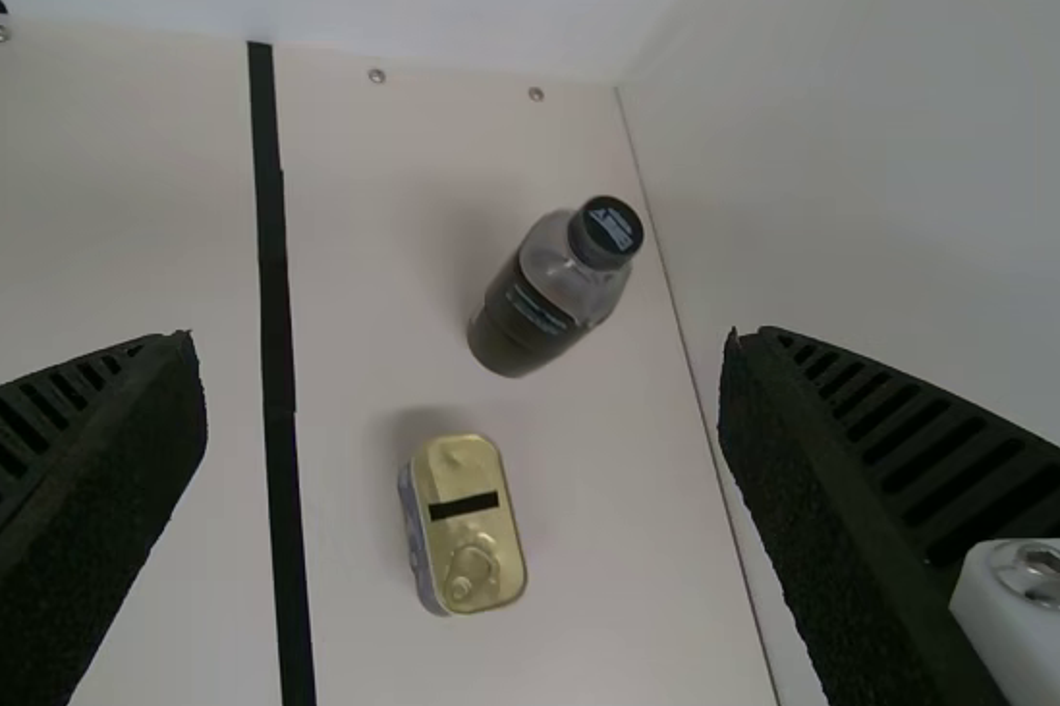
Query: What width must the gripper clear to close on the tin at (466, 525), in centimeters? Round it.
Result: The tin at (466, 525): about 6 centimeters.
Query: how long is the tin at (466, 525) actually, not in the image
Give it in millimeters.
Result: 100 millimeters, roughly.
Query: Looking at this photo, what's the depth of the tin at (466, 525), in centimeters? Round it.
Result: 44 centimeters, roughly.
